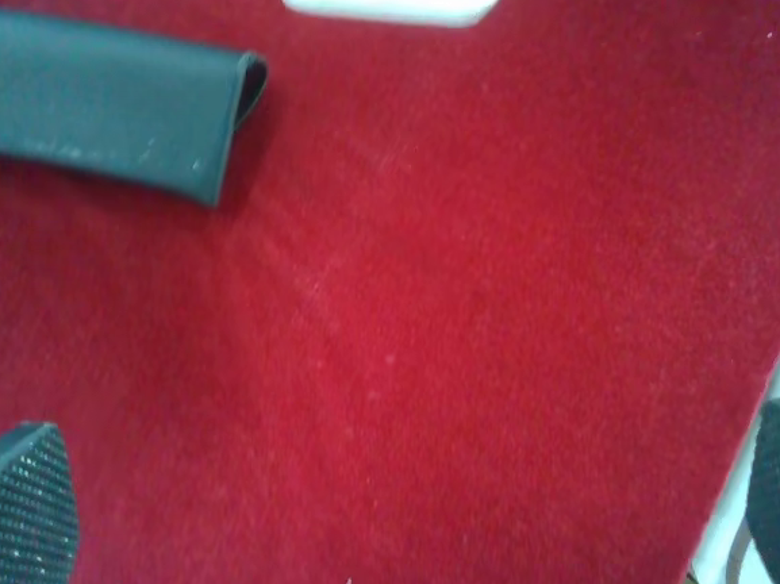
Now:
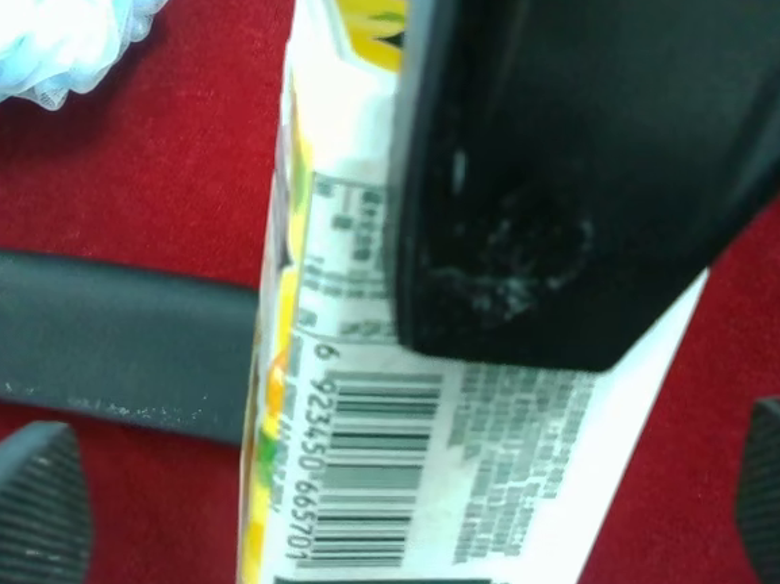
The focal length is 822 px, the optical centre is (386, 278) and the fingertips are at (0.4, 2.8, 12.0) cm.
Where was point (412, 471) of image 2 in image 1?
out of view
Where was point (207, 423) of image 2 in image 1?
[152, 167]
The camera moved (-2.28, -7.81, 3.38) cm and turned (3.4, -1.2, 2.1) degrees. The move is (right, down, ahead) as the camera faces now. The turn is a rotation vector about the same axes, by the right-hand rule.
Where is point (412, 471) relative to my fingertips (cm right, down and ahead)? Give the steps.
In image 1: out of view, so can't triangulate
Estimated depth ≈ 11.7 cm
Right of the camera = (x - centre x) × depth / focal length = (412 - 386) × 11.7 / 822 = 0.4 cm
Down from the camera = (y - centre y) × depth / focal length = (471 - 278) × 11.7 / 822 = 2.7 cm
Offset = (right, down, depth) - fingertips = (0.4, 2.7, 11.7) - (0.4, 2.8, 12.0) = (0.0, -0.1, -0.3) cm
Would closing now pinch that exact spot? yes
